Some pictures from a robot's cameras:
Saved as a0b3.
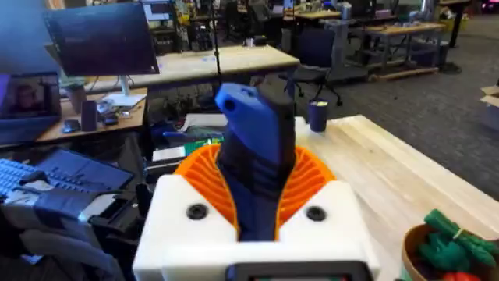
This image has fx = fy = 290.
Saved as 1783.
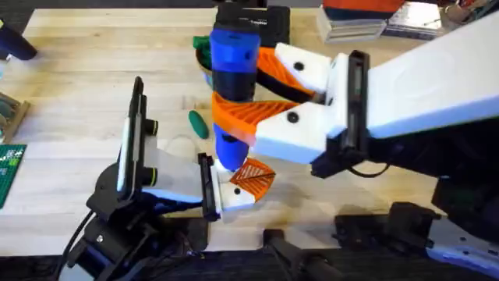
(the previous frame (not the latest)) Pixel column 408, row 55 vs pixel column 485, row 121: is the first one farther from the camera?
yes
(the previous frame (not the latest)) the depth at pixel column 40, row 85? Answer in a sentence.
From the lens, pixel column 40, row 85 is about 147 centimetres away.
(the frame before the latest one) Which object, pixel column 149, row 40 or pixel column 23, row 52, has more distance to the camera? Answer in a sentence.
Given pixel column 149, row 40 and pixel column 23, row 52, the farther one from the lens is pixel column 23, row 52.
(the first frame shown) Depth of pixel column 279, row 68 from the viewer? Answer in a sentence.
From the lens, pixel column 279, row 68 is about 253 centimetres away.
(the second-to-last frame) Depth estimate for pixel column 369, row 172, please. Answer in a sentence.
As far as I can tell, pixel column 369, row 172 is 77 centimetres from the camera.
